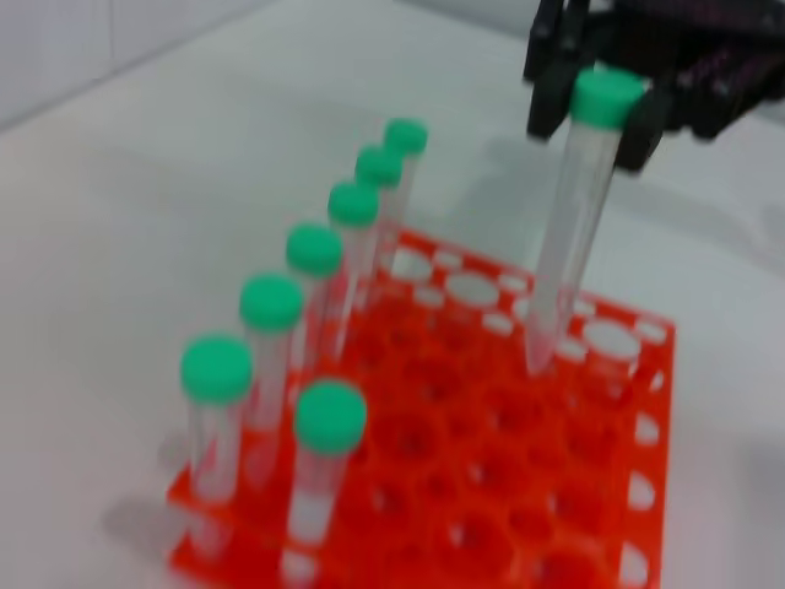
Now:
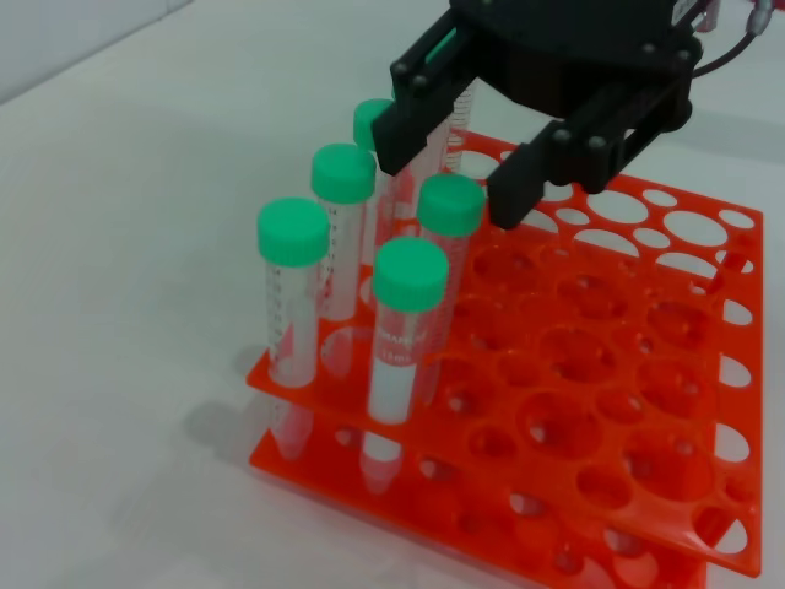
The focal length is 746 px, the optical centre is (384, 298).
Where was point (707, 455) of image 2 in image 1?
[607, 579]
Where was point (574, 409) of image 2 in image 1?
[486, 529]
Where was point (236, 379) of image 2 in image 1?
[159, 473]
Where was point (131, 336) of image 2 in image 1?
[56, 423]
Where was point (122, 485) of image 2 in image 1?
[35, 587]
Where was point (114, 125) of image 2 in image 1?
[55, 188]
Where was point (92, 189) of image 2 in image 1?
[27, 258]
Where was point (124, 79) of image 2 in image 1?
[69, 137]
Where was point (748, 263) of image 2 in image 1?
[658, 376]
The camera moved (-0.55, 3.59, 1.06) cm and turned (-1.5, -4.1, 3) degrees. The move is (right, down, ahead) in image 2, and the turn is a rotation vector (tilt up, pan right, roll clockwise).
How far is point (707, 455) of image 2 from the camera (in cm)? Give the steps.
In image 1: (607, 579)
Lens distortion: small
Without the rotation = (607, 579) rotated by (1.5, 4.1, -3) degrees = (678, 550)
Parallax in y = 550 - 455 = 95 px
Pixels from centre = 550 - 298 = 252 px
Depth = (focal length · move down - pixels from centre · move ahead) / parallax = (746 · 3.59 - 252 · 1.06) / 95 = (2678.14 - 267.12) / 95 = 2411.02 / 95 = 25.4 cm
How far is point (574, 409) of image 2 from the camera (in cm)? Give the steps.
In image 1: (486, 529)
Lens distortion: small
Without the rotation = (486, 529) rotated by (1.5, 4.1, -3) degrees = (552, 504)
Parallax in y = 504 - 409 = 95 px
Pixels from centre = 504 - 298 = 206 px
Depth = (focal length · move down - pixels from centre · move ahead) / parallax = (746 · 3.59 - 206 · 1.06) / 95 = (2678.14 - 218.36) / 95 = 2459.78 / 95 = 25.9 cm
